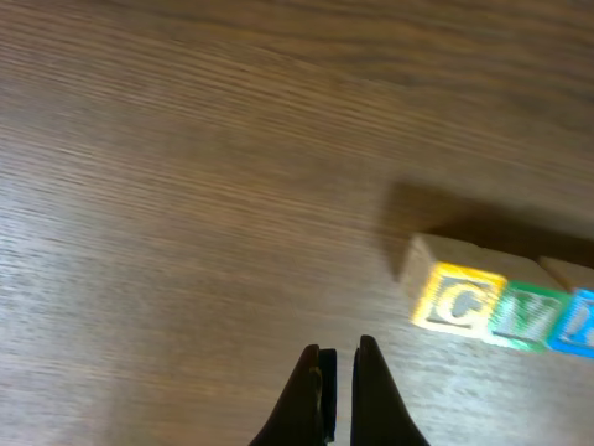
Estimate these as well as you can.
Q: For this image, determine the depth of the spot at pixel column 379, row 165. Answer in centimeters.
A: 17 cm
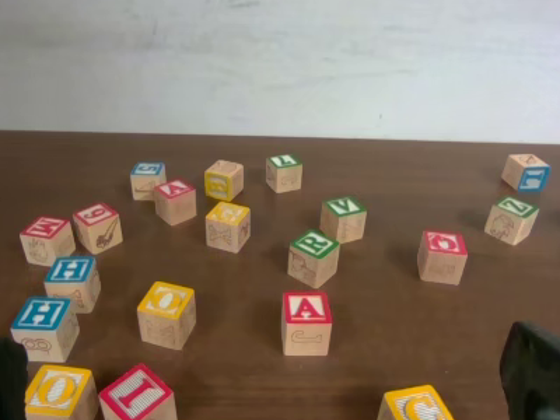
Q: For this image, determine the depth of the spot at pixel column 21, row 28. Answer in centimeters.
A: 54 cm
